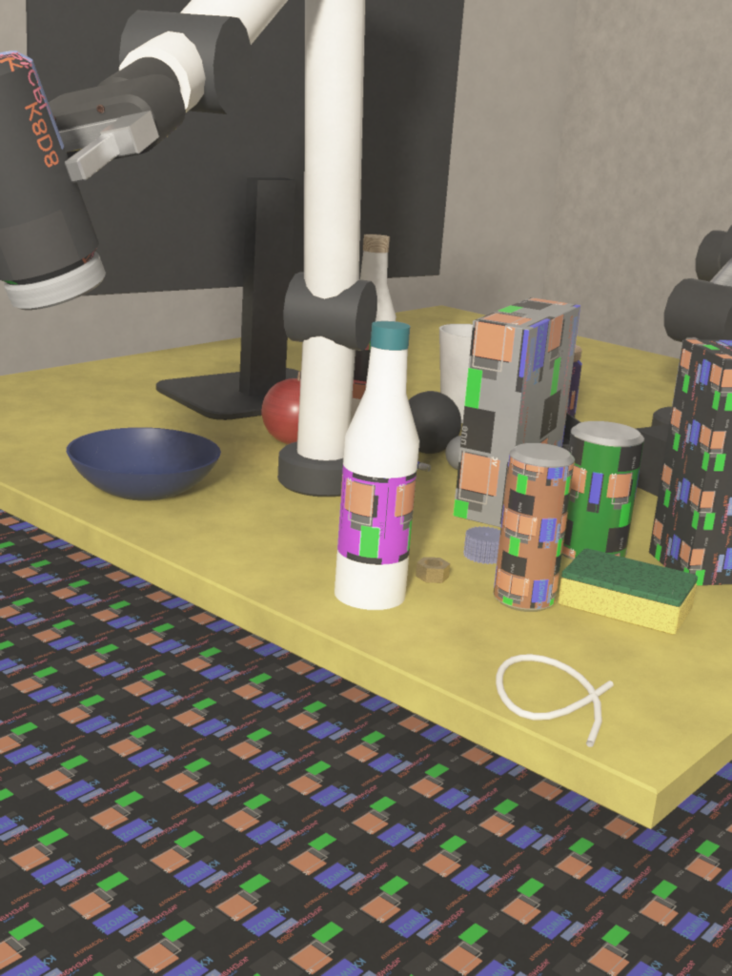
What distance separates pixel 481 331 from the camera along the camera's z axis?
3.730 ft

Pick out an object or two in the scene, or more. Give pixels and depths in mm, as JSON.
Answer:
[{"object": "gear", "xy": [481, 544], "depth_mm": 1090}, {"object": "can", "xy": [533, 526], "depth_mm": 973}]

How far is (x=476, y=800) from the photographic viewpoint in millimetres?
2398

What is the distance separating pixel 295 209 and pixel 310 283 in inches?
14.93

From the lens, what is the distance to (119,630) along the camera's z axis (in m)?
2.982

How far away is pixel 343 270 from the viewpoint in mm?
1165

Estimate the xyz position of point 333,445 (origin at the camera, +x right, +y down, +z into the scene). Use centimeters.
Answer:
(-3.4, -4.4, 123.1)

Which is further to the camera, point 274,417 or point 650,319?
point 650,319

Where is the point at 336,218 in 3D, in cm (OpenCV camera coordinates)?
(-2.8, -25.6, 113.9)

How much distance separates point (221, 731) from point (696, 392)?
68.47 inches

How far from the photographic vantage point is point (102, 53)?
4.301 ft

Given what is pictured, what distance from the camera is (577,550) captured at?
1.107 m

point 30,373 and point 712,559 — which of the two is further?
point 30,373

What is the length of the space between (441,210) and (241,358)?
36.9 centimetres

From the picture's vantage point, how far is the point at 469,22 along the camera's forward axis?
5032 millimetres

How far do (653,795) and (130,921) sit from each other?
1.456 metres

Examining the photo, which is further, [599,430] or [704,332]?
[704,332]

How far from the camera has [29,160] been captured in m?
0.635
